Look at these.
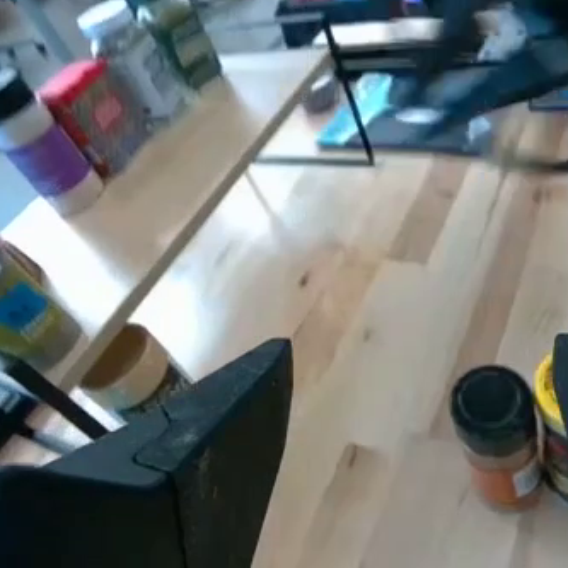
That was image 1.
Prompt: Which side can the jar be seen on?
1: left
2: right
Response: 1: left

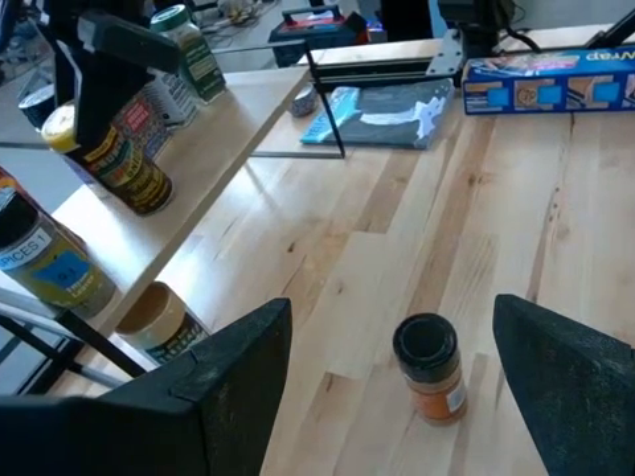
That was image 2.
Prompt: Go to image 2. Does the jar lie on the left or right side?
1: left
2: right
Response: 1: left

